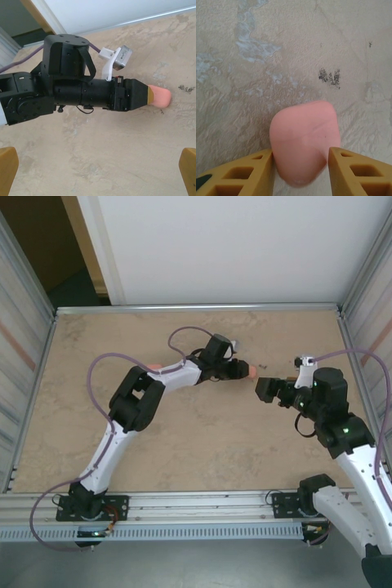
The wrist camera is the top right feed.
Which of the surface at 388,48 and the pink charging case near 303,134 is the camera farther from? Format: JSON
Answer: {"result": "surface at 388,48"}
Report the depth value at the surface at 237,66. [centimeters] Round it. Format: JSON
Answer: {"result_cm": 10}
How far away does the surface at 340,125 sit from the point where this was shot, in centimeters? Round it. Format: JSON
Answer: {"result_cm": 15}
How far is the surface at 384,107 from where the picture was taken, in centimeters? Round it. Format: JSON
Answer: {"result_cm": 21}
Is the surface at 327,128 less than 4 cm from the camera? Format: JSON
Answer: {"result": false}
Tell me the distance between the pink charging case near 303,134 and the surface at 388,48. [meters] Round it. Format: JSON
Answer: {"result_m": 0.24}
